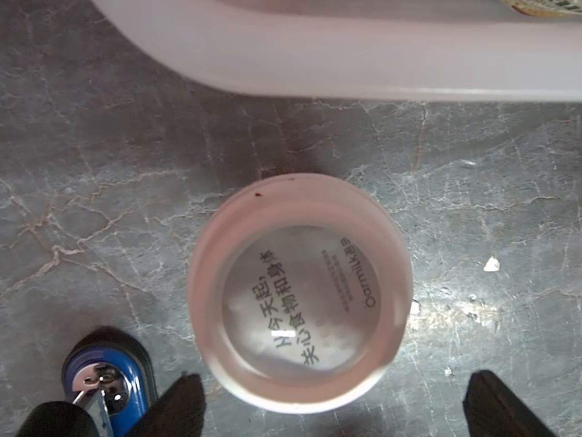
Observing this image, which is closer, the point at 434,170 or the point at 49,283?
the point at 434,170

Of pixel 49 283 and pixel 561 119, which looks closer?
pixel 561 119

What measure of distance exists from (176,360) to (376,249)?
0.481 ft

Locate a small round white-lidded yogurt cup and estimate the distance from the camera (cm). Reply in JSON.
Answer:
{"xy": [299, 293], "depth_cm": 11.7}

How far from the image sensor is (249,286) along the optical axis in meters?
0.12

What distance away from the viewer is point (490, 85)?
6.2cm

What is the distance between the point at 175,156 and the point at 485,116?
15.5cm

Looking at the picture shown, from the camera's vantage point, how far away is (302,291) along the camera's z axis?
4.61 inches

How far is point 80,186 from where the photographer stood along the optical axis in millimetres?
181

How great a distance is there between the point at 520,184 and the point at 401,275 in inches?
4.58

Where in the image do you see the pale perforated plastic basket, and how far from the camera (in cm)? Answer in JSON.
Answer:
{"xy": [379, 67], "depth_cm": 6.3}

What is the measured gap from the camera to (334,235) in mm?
108

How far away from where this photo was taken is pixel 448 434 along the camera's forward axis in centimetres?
20.7

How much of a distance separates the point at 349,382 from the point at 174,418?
0.166ft

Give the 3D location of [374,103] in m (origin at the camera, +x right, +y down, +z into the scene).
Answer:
(0.041, -0.053, 0.164)

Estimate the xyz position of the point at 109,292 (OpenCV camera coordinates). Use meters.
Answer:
(-0.090, 0.034, 0.194)

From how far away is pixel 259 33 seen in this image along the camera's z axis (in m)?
0.06

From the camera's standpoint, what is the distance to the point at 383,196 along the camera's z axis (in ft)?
0.57

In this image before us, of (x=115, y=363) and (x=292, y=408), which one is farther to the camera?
(x=115, y=363)
